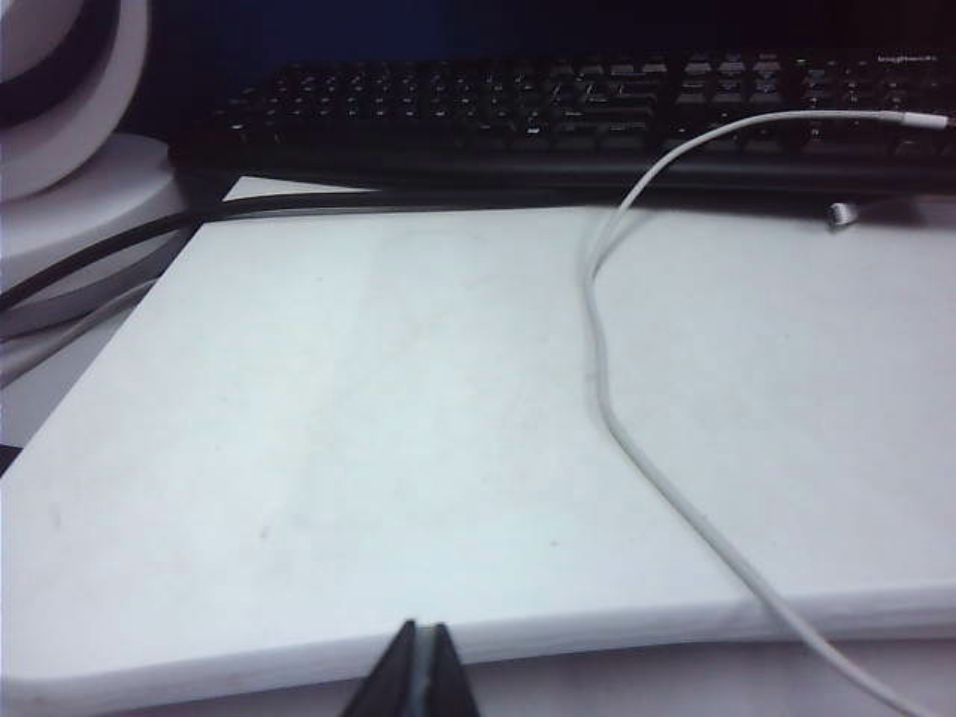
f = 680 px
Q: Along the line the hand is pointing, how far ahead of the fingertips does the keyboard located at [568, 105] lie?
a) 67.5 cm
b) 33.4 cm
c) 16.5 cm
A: b
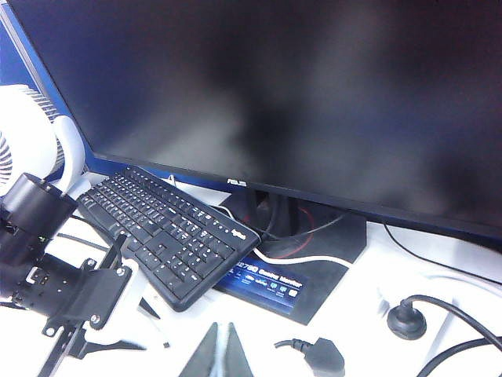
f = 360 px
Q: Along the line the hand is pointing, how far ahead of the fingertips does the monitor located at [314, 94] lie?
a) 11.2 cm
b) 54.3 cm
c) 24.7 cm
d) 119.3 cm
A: c
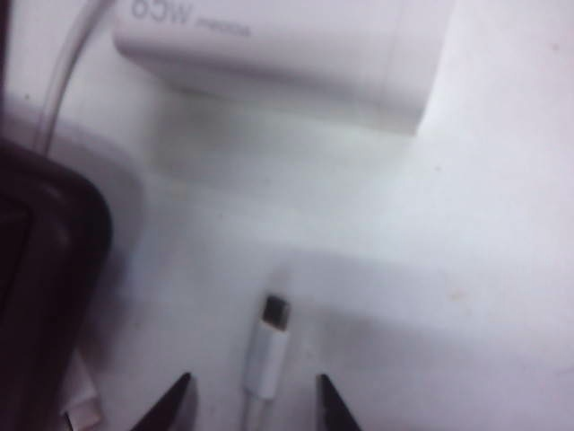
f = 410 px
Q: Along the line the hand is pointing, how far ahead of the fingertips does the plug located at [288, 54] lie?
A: 1.9 cm
